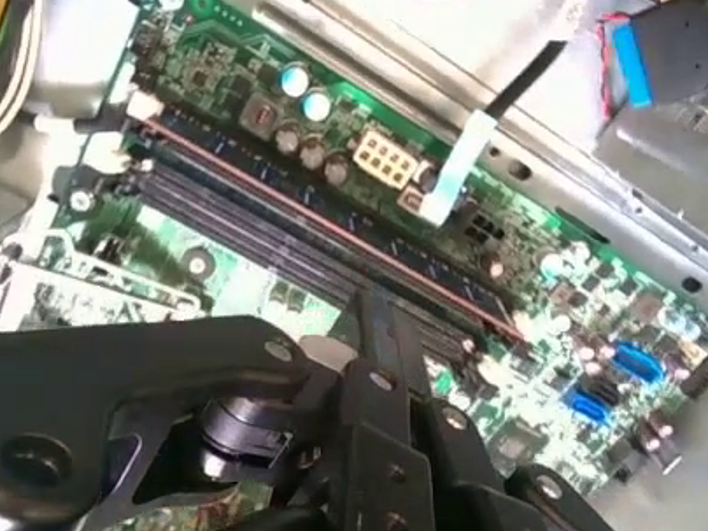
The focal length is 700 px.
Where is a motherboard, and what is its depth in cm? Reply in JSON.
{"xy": [260, 188], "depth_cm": 20.7}
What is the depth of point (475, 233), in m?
0.23
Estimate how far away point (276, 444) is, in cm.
11.0
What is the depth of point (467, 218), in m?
0.24
